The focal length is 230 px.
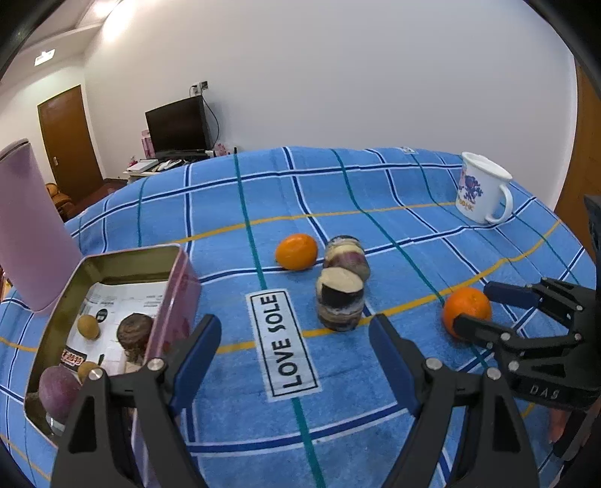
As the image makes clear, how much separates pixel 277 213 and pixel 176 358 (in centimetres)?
23.7

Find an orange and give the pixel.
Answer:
(296, 251)

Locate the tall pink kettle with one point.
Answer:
[26, 232]

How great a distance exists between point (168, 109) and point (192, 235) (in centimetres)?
179.9

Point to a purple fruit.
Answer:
(56,390)

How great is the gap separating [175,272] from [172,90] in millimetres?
2092

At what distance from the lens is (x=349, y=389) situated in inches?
5.33

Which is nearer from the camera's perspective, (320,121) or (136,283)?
(136,283)

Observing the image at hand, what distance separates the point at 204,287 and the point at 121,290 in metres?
0.11

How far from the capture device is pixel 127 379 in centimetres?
6.2

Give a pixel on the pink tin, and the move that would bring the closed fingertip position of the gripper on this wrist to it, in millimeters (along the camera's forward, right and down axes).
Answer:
(176, 296), offset (27, -90, -4)

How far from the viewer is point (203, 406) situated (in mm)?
128

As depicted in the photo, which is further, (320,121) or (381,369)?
(320,121)

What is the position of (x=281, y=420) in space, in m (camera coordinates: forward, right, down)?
(0.122, -0.009, 0.106)

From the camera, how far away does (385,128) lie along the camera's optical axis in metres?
1.03

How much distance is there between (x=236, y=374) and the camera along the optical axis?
14.7 centimetres

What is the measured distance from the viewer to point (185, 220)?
0.28m

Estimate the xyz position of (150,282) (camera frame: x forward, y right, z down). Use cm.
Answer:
(21.3, -15.7, 2.8)

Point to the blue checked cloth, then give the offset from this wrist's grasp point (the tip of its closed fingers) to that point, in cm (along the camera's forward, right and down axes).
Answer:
(376, 195), offset (19.7, 12.5, -12.9)

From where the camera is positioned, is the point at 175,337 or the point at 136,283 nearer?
the point at 175,337

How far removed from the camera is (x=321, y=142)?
125.1 cm

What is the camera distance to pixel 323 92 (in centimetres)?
104.5
